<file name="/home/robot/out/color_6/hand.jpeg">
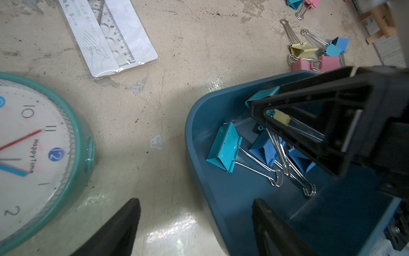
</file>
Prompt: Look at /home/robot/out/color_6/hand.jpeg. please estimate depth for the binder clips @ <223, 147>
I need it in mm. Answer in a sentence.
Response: The camera is separated from the binder clips @ <223, 147> by 168 millimeters.

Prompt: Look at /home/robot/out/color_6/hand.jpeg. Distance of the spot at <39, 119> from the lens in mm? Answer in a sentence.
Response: The estimated depth of the spot at <39, 119> from the camera is 110 millimeters.

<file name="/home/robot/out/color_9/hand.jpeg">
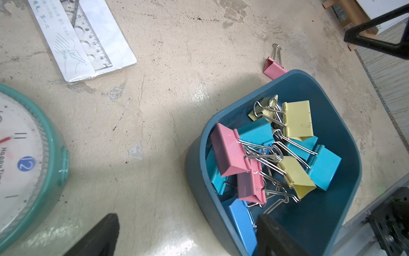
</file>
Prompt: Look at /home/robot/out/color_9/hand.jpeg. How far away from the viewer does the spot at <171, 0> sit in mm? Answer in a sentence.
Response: The spot at <171, 0> sits 251 millimeters from the camera.

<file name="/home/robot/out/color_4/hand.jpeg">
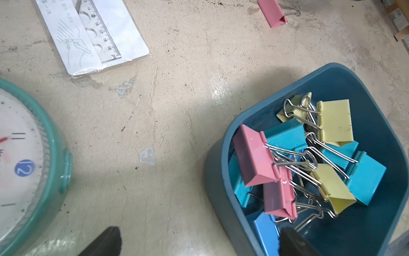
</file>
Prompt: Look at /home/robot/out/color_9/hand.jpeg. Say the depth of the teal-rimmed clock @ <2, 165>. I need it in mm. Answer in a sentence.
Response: The distance between the lens and the teal-rimmed clock @ <2, 165> is 94 millimeters.

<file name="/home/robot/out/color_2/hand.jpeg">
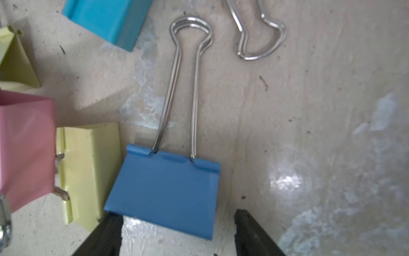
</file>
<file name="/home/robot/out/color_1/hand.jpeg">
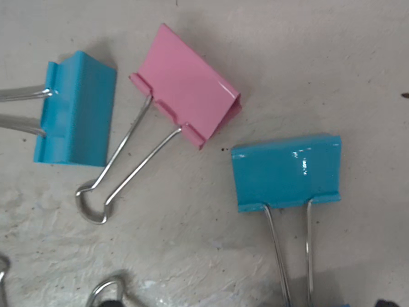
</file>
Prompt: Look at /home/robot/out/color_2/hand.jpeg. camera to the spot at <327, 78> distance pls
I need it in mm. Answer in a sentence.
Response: The estimated depth of the spot at <327, 78> from the camera is 96 millimeters.

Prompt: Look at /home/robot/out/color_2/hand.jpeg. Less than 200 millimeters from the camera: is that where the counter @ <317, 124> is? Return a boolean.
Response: true

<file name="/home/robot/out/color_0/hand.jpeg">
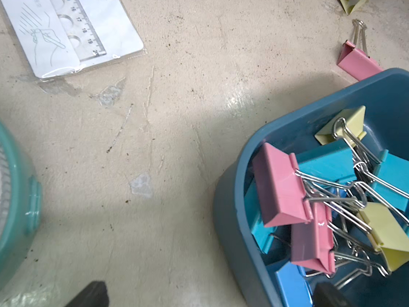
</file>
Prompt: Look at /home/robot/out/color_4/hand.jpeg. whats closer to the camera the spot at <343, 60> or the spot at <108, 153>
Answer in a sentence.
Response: Of the spot at <343, 60> and the spot at <108, 153>, nearest the camera position is the spot at <108, 153>.

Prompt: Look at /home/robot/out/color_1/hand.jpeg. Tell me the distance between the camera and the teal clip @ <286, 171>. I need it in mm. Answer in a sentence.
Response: The distance from the camera to the teal clip @ <286, 171> is 143 millimeters.

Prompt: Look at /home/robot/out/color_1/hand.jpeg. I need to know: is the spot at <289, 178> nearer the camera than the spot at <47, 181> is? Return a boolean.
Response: true

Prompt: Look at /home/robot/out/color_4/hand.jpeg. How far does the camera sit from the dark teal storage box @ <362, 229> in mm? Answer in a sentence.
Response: Seen from the camera, the dark teal storage box @ <362, 229> lies at a depth of 190 millimeters.

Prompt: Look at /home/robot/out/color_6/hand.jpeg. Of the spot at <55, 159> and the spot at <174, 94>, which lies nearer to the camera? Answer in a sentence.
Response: Out of the spot at <55, 159> and the spot at <174, 94>, closest to the camera is the spot at <55, 159>.

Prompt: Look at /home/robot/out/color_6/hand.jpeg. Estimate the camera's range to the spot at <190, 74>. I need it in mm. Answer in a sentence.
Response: The photo places the spot at <190, 74> at a depth of 199 millimeters.

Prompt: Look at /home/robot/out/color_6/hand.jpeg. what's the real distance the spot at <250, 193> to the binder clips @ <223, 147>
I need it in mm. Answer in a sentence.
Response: Going straight from the spot at <250, 193> to the binder clips @ <223, 147> covers 71 millimeters.

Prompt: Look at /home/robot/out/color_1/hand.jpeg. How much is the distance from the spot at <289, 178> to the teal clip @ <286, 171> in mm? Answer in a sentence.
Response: From the spot at <289, 178> to the teal clip @ <286, 171> it is 4 millimeters.

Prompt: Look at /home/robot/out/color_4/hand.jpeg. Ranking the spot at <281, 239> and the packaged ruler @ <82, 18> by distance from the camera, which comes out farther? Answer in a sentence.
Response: Between the spot at <281, 239> and the packaged ruler @ <82, 18>, the more distant from the lens is the packaged ruler @ <82, 18>.

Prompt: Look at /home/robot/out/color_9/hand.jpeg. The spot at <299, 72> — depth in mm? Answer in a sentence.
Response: In camera coordinates, the spot at <299, 72> has a depth of 234 millimeters.

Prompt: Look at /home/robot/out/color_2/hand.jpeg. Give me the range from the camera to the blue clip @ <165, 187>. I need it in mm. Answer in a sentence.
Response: The z-distance from the camera to the blue clip @ <165, 187> is 91 millimeters.

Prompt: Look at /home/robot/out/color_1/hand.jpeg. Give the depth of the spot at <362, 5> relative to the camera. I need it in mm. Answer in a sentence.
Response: The spot at <362, 5> sits 162 millimeters from the camera.

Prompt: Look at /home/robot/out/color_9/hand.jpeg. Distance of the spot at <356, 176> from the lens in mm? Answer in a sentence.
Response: Relative to the camera, the spot at <356, 176> sits at a depth of 233 millimeters.

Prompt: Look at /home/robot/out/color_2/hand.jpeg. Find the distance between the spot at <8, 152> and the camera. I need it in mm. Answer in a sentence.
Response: The spot at <8, 152> sits 70 millimeters from the camera.

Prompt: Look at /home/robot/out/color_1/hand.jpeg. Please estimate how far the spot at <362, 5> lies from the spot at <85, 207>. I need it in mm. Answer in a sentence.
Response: Going straight from the spot at <362, 5> to the spot at <85, 207> covers 185 millimeters.

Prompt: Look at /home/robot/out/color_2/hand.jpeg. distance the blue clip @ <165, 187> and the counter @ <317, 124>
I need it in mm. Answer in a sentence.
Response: The actual distance between the blue clip @ <165, 187> and the counter @ <317, 124> is close to 79 millimeters.

